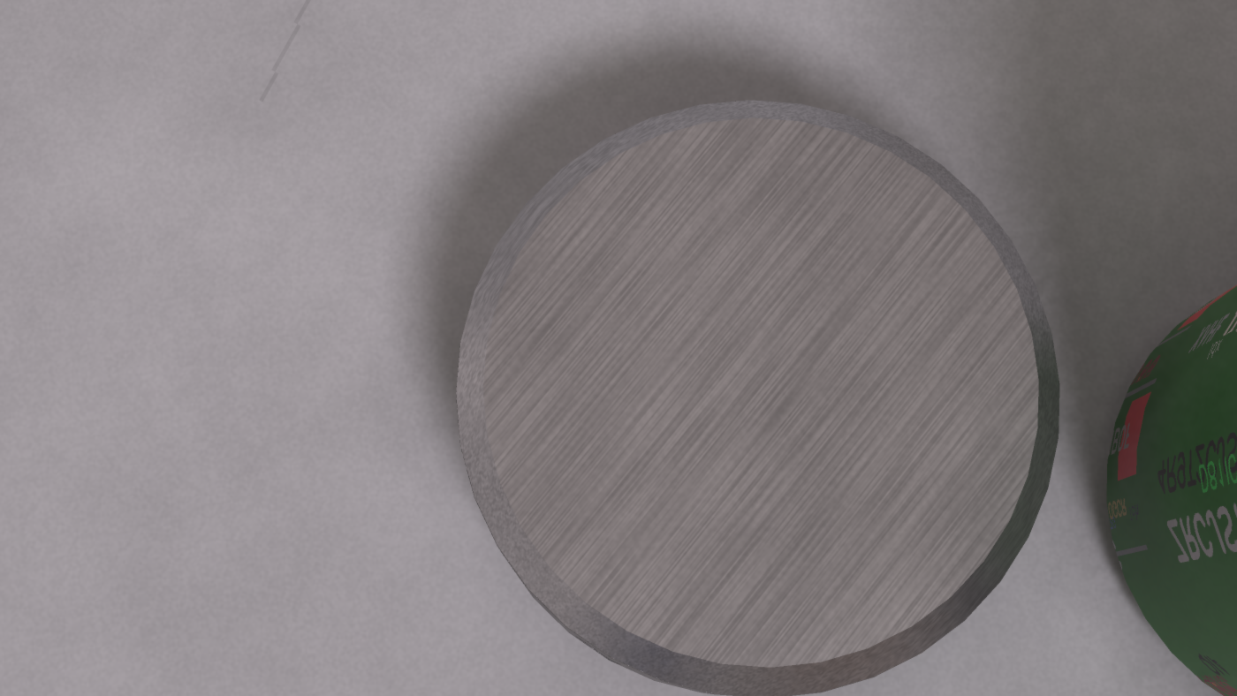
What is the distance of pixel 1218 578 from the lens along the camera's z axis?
0.23 metres

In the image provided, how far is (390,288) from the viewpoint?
0.919 ft

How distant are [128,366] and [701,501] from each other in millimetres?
98

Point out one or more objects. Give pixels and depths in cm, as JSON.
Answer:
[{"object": "can", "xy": [757, 399], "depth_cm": 24.2}]

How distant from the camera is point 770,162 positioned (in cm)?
24.9

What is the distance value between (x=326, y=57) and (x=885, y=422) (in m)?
0.11

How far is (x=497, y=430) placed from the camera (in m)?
0.24

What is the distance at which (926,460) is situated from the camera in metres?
0.24

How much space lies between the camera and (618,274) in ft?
0.81

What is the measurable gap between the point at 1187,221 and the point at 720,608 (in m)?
0.11

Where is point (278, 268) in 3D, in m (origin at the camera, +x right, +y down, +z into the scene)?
(-0.054, -0.013, 0.280)

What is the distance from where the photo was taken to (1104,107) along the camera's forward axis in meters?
0.29

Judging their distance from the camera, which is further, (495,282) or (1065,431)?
(1065,431)

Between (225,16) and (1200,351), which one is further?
(225,16)

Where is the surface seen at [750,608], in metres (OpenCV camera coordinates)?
(0.018, 0.035, 0.237)

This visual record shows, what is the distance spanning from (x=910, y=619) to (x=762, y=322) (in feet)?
0.15

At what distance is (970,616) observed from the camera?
272 mm
